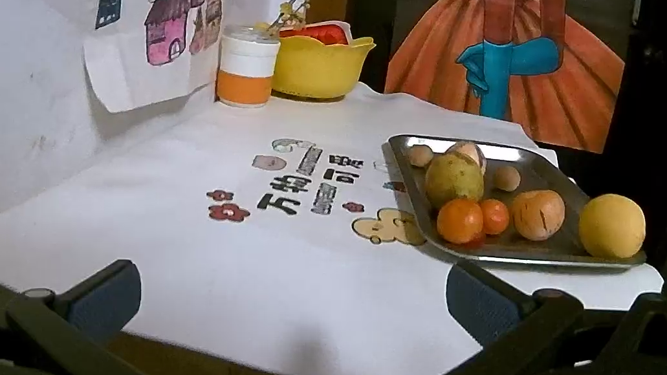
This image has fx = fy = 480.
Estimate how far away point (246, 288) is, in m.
0.26
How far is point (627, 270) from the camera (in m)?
0.31
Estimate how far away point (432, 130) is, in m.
0.69
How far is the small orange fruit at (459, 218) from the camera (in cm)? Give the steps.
Real size ≈ 3.1 cm
Opposite edges: (459, 198), (459, 244)
Apparent size = 244 − 198 = 46 px
Distance = focal length × real size / apparent size = 480 × 3.1 / 46 = 32.3 cm
